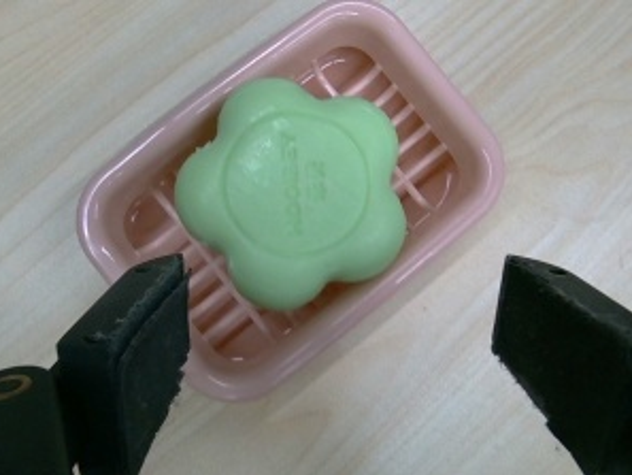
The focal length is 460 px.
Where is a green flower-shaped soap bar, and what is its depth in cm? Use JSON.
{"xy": [288, 201], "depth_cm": 12.1}
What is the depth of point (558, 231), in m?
0.178
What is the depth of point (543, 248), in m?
0.177
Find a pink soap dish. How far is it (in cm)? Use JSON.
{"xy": [347, 52], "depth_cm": 15.7}
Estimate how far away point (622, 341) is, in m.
0.067
